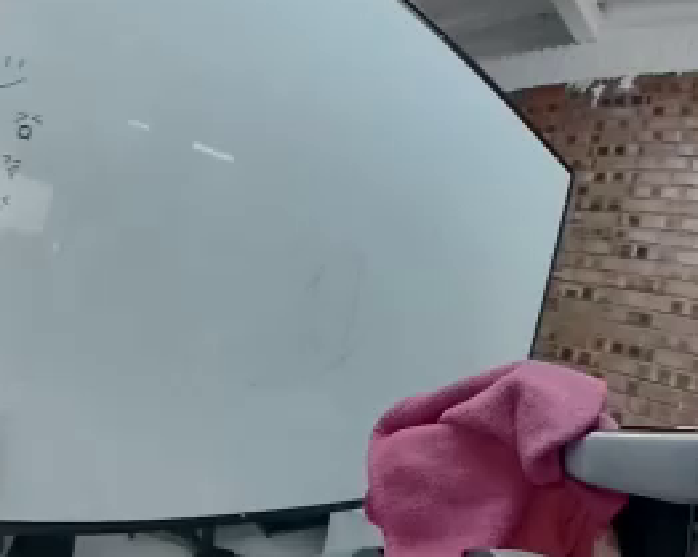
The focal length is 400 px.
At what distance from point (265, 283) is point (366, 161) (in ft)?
0.830

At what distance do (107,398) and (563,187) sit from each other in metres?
1.065

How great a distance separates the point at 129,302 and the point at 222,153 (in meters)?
0.217

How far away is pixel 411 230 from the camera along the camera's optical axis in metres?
0.729

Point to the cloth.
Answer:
(472,473)

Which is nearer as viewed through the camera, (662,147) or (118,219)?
(118,219)

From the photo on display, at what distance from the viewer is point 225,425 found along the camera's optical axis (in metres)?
0.567

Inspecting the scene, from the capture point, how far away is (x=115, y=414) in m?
0.486

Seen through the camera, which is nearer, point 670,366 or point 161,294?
point 161,294

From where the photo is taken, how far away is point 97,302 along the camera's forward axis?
18.59 inches

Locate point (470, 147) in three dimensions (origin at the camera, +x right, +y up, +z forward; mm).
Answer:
(232, 269, 793)

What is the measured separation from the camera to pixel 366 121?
66.0 centimetres

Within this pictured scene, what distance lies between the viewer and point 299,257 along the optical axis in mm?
620

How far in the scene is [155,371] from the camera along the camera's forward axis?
51.4cm

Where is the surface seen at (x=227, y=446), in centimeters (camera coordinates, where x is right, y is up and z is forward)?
(-18.4, -23.5, 56.9)

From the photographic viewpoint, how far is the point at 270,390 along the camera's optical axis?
1.979ft

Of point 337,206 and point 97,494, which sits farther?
point 337,206

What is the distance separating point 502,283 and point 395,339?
31.4cm
